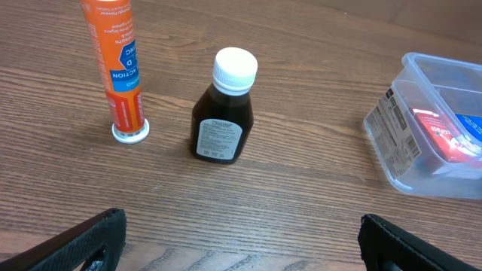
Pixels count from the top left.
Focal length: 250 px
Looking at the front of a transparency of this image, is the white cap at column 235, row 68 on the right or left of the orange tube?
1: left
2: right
2

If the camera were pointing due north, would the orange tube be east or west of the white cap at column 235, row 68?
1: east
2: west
2

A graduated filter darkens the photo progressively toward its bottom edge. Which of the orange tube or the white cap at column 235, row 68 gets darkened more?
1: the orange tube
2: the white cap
2

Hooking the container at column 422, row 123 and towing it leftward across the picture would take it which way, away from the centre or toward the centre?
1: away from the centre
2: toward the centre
2

